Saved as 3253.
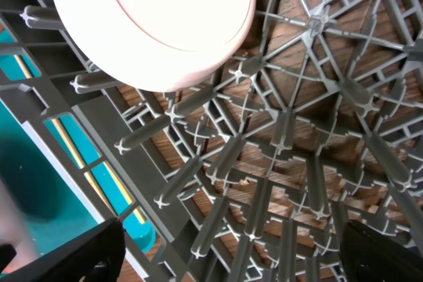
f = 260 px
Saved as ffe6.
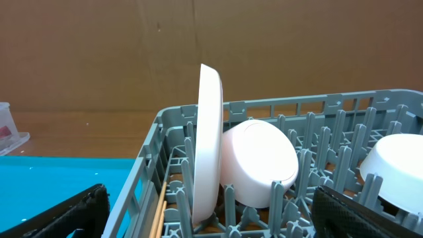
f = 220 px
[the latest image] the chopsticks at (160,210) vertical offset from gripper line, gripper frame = 16.2 centimetres down
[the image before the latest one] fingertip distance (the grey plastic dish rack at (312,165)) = 14.7 centimetres
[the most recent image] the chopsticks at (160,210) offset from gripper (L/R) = 6.9 centimetres left
